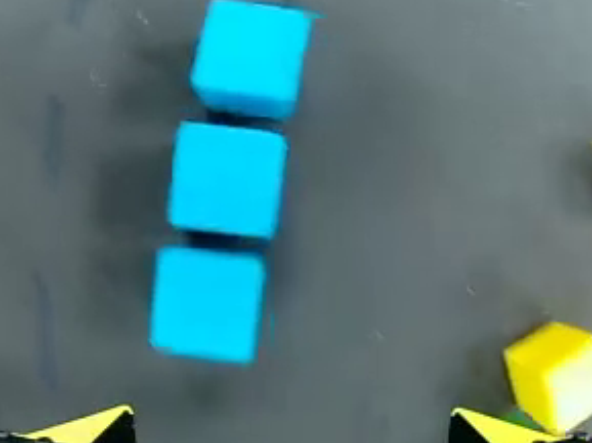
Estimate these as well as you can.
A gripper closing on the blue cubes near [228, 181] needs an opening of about 3.1 cm.
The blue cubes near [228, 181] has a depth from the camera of 11.9 cm.
